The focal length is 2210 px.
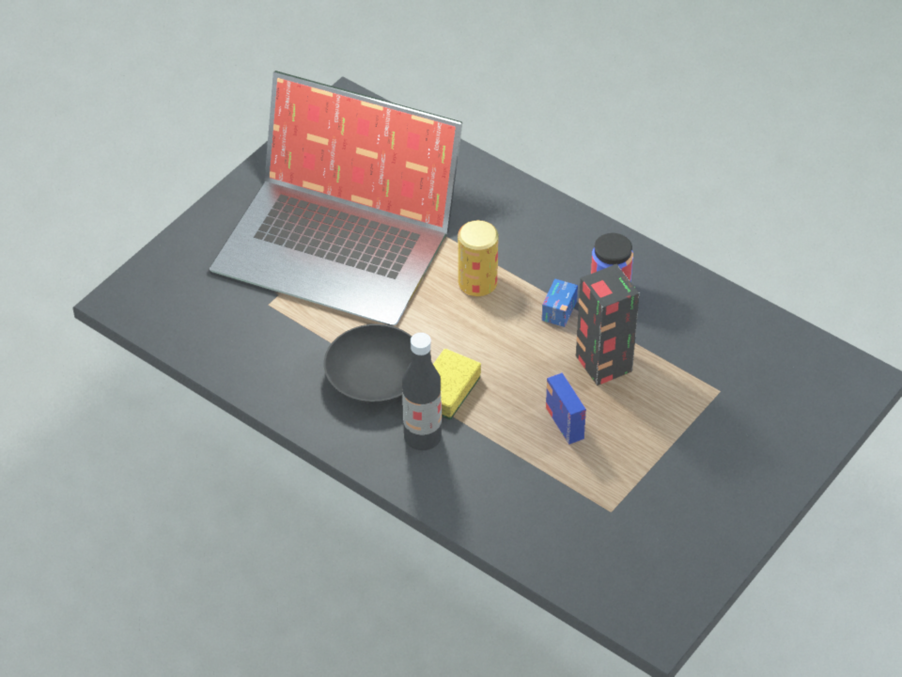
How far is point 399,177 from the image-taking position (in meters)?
3.77

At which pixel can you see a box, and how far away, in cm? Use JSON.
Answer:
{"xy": [559, 303], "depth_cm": 364.2}

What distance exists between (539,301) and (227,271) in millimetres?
528

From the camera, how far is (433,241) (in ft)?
12.39

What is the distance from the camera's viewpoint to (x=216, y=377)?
359.4 centimetres

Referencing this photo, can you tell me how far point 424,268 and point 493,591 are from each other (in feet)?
2.49

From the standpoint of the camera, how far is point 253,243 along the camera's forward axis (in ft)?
12.38

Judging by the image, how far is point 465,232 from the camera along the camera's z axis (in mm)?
3636

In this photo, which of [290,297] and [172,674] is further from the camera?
[172,674]

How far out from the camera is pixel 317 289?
3704 mm

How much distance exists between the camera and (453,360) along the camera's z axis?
3570mm

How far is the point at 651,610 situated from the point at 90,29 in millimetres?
2527

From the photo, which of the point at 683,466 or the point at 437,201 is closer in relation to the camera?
the point at 683,466

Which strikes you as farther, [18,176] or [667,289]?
[18,176]

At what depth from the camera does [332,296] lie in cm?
369.3

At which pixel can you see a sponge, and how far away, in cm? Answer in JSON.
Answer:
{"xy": [456, 380], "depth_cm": 354.3}

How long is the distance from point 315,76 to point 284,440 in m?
1.78

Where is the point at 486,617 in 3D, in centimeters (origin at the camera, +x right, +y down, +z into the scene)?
(6.6, 52.2, 414.7)

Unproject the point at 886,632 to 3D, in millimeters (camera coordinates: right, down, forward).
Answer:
(811, 547, 4122)
